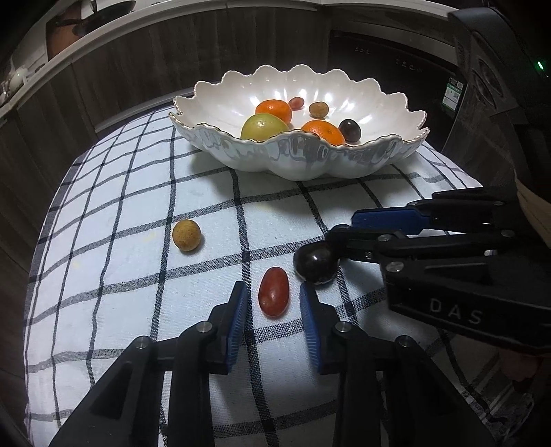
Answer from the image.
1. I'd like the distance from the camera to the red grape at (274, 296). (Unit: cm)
It's roughly 11.3 cm from the lens.
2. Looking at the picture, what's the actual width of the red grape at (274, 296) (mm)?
About 18 mm across.
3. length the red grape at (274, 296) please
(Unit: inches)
I'd put the red grape at (274, 296) at 1.2 in.
